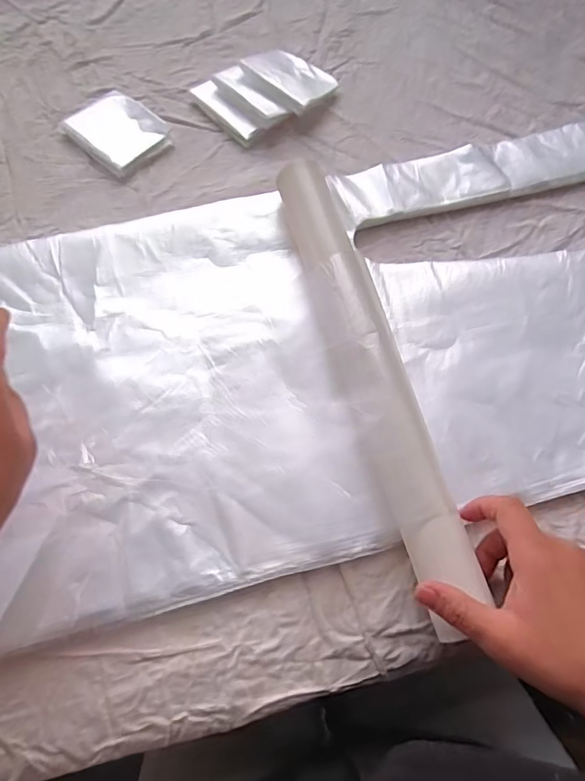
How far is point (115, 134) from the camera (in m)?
0.47
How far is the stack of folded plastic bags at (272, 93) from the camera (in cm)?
49.7
